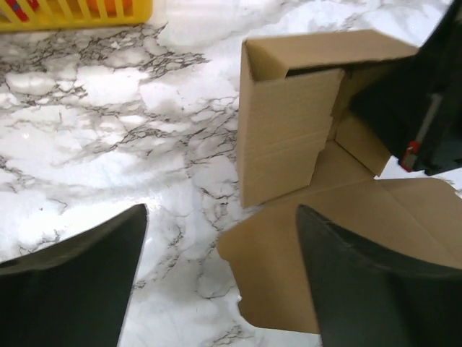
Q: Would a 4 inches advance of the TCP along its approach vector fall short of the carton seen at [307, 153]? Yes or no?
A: No.
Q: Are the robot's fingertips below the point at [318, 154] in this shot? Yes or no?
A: Yes.
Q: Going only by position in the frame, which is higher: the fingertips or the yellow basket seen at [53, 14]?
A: The yellow basket seen at [53, 14].
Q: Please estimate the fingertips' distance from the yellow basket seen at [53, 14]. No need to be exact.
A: ~9 inches.
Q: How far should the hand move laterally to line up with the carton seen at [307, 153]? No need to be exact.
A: Right 2 inches.
